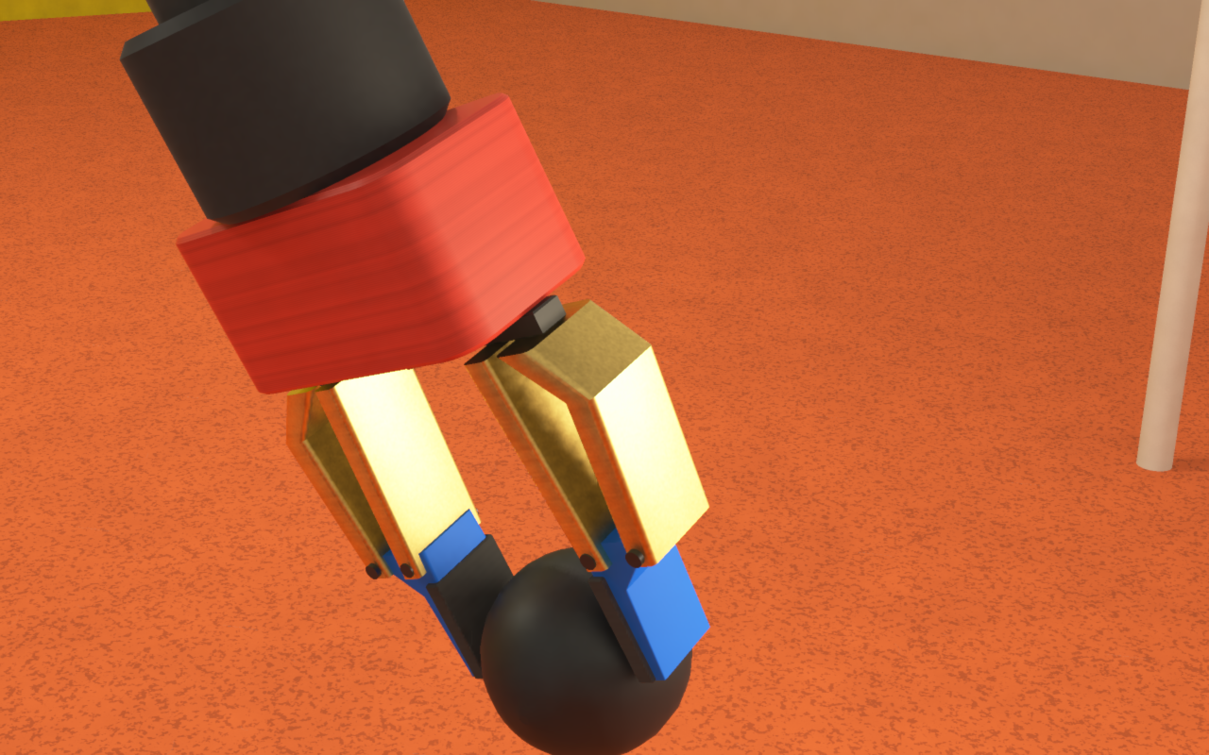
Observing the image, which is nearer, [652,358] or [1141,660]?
[652,358]

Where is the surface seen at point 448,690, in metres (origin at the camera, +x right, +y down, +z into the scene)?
(-0.092, 0.184, 0.939)

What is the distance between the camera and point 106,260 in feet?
6.022

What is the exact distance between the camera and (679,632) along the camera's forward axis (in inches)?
15.78

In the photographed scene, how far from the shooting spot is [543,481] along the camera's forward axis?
1.239 ft

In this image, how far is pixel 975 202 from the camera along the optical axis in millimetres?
2233

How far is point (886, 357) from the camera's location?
1.560 metres

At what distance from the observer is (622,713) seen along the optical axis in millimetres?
404

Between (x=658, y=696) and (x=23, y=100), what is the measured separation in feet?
8.932

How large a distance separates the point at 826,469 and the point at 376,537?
0.876 metres

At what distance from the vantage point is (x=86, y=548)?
3.641ft

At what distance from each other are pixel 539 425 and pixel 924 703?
624 millimetres

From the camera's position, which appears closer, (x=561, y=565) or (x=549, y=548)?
(x=561, y=565)

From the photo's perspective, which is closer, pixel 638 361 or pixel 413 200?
pixel 413 200

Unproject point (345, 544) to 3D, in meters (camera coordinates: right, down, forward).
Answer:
(-0.183, 0.118, 1.127)

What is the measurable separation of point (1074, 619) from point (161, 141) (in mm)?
1867

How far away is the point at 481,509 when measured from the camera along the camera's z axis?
1190 mm

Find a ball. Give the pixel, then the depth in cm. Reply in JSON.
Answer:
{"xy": [569, 666], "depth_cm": 40.0}
